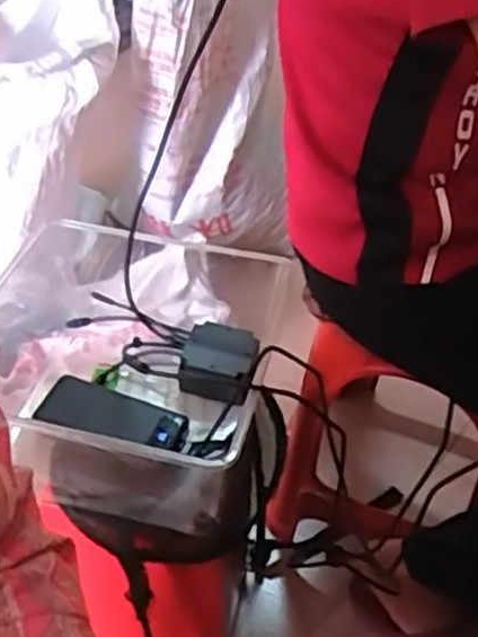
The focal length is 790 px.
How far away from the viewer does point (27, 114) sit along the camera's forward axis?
1191 millimetres

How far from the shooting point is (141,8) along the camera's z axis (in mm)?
1239

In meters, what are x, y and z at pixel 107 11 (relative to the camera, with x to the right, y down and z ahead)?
(-0.212, -0.493, 1.302)

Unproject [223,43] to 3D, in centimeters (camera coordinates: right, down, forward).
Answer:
(-2.6, -46.1, 136.1)

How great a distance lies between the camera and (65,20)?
1351mm

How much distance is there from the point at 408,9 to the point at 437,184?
0.17m

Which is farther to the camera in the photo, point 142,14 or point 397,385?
point 397,385

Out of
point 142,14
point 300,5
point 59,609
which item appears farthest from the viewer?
point 142,14

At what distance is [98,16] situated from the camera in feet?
4.30

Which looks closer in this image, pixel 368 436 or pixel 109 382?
pixel 109 382

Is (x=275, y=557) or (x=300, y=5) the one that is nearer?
(x=300, y=5)

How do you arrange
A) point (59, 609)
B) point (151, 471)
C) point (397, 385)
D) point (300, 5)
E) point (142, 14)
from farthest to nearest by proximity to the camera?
point (397, 385), point (142, 14), point (151, 471), point (300, 5), point (59, 609)

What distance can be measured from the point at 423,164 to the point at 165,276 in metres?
0.77

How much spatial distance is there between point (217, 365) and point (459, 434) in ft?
1.95

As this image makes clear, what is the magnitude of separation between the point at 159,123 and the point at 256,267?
36.7cm

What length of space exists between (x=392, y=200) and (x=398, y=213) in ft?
0.04

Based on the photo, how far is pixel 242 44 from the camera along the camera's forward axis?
1363 mm

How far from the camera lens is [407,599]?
98.5 cm

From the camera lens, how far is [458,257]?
72.4cm

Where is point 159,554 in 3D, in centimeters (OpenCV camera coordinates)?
(-7.9, 23.6, 77.9)

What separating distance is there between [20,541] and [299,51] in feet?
1.77

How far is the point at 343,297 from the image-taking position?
2.598 ft

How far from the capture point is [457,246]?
723 millimetres
